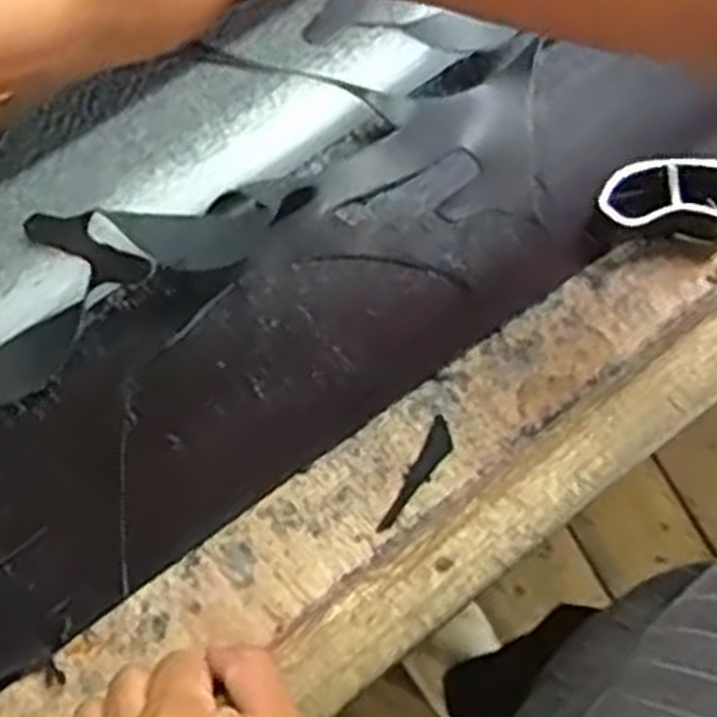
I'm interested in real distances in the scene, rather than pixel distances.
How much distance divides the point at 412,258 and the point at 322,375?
82mm

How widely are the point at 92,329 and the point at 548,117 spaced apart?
0.920 ft

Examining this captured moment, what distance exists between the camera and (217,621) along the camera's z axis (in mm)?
484

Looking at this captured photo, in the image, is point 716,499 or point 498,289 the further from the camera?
point 716,499

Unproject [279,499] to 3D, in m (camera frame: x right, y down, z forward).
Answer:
(-0.039, 0.069, 0.504)

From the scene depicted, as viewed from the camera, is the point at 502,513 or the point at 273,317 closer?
the point at 502,513

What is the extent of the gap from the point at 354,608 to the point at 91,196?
0.241 meters

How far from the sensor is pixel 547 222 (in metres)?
0.568

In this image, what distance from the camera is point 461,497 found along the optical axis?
505 mm

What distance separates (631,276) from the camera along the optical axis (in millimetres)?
553

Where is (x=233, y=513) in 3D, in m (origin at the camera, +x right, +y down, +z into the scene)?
(-0.061, 0.075, 0.504)

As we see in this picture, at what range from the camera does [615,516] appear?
54.69 inches

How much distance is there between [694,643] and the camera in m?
0.293

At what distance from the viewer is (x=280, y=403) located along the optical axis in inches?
20.92

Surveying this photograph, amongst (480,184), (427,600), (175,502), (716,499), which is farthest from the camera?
(716,499)

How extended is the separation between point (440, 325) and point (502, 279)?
43mm

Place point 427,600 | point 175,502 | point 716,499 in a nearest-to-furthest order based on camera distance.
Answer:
point 427,600, point 175,502, point 716,499

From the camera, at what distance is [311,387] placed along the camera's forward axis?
1.754 feet

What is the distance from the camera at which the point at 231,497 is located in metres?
0.508

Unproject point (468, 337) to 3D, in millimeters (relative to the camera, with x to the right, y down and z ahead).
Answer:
(56, -11, 539)

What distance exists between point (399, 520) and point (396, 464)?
0.028 meters

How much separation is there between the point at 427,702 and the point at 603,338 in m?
0.884

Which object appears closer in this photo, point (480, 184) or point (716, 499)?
point (480, 184)
